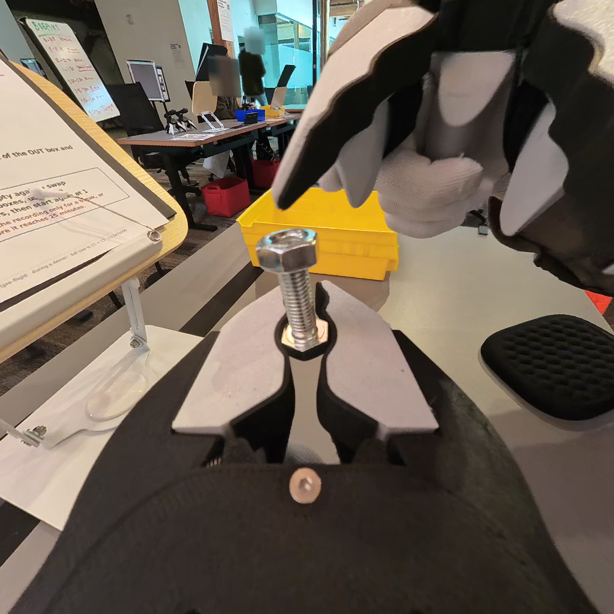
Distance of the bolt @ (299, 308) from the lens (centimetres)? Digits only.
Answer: 8.3
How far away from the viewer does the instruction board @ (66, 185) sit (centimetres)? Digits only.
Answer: 24.0
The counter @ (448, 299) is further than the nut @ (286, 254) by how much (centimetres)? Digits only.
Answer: 37.8
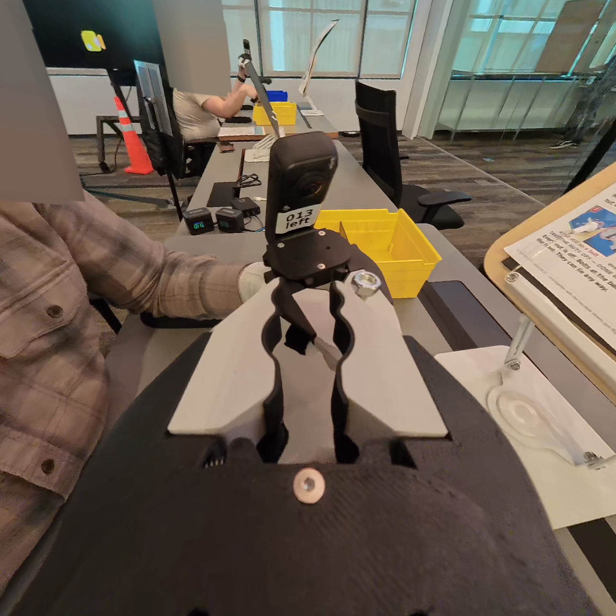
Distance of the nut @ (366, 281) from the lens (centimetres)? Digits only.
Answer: 16.8
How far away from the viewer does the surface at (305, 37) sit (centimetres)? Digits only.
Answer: 382.1
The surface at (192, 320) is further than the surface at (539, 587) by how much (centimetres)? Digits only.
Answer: 42.3
